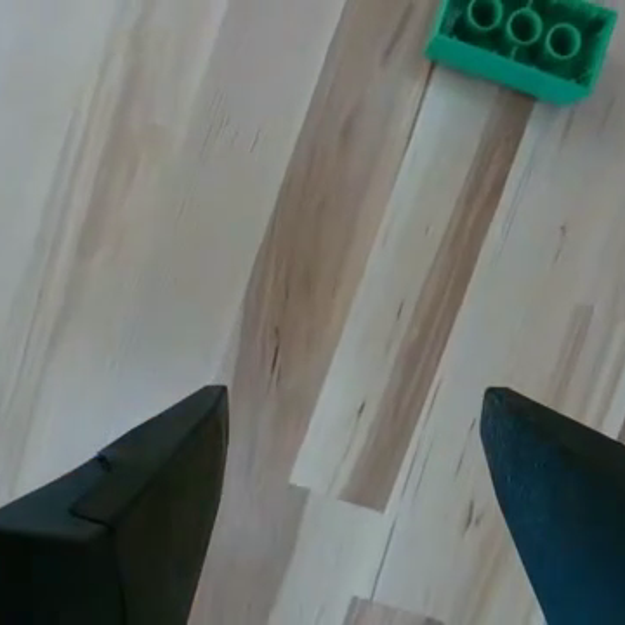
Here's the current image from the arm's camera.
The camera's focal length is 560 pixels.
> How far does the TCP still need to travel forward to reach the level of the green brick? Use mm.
137 mm
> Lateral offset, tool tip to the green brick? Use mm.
Right: 70 mm
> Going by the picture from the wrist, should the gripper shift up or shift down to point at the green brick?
Up
